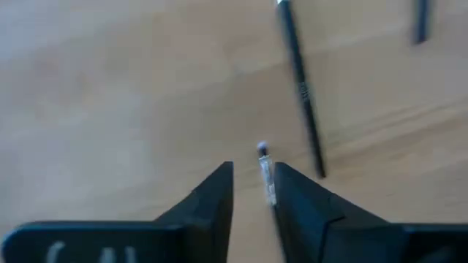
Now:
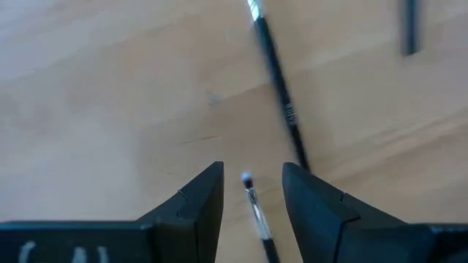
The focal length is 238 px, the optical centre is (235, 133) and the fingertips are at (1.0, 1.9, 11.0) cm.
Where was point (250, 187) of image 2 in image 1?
[265, 155]
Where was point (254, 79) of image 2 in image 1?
[275, 57]
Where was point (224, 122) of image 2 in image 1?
[245, 94]
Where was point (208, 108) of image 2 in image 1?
[231, 81]
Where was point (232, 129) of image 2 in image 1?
[252, 101]
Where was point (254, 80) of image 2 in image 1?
[275, 58]
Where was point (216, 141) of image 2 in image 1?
[236, 112]
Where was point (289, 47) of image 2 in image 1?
[309, 29]
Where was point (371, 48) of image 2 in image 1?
[384, 34]
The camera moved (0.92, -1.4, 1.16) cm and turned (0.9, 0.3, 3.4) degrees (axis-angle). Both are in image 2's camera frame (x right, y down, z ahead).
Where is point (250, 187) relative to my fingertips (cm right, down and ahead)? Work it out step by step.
In image 1: (265, 155)
Lens distortion: small
With the camera's turn undone = (265, 155) rotated by (-0.9, -0.3, -3.4) degrees = (265, 157)
Parallax in y = 157 − 187 = -30 px
Pixels from centre = 157 − 133 = 24 px
Depth = (focal length × move down − pixels from centre × move ahead) / parallax = (238 × (-1.4) − 24 × 1.16) / (-30) = (-333.2 − 27.84) / (-30) = -361.04 / (-30) = 12.0 cm
Right of the camera = (x − centre x) × depth / focal length = (250 − 235) × 12.0 / 238 = 0.8 cm
Down from the camera = (y − centre y) × depth / focal length = (187 − 133) × 12.0 / 238 = 2.7 cm
From the fingertips = (right, down, depth) − fingertips = (0.8, 2.7, 12.0) − (1.0, 1.9, 11.0) = (-0.2, 0.8, 1.0) cm
Between the fingers? maybe
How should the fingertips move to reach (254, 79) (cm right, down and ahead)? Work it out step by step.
In image 1: (275, 57)
Lens distortion: small
With the camera's turn undone = (275, 57) rotated by (-0.9, -0.3, -3.4) degrees = (269, 59)
Parallax in y = 59 − 79 = -20 px
Pixels from centre = 59 − 133 = -74 px
Depth = (focal length × move down − pixels from centre × move ahead) / parallax = (238 × (-1.4) − (-74) × 1.16) / (-20) = (-333.2 − (-85.84)) / (-20) = -247.36 / (-20) = 12.4 cm
Right of the camera = (x − centre x) × depth / focal length = (254 − 235) × 12.4 / 238 = 1.0 cm
Down from the camera = (y − centre y) × depth / focal length = (79 − 133) × 12.4 / 238 = -2.8 cm
From the fingertips = (right, down, depth) − fingertips = (1.0, -2.8, 12.4) − (1.0, 1.9, 11.0) = (0.0, -4.7, 1.4) cm
Between the fingers? no
